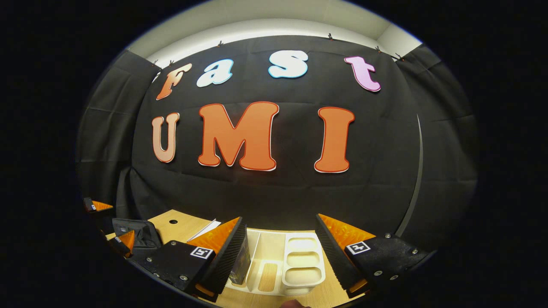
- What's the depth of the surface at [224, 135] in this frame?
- 53.3cm
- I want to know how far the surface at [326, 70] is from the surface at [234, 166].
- 63.6cm
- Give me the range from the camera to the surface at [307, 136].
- 50.3cm
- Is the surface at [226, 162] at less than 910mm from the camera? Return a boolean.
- true
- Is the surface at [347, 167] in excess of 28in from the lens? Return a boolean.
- false
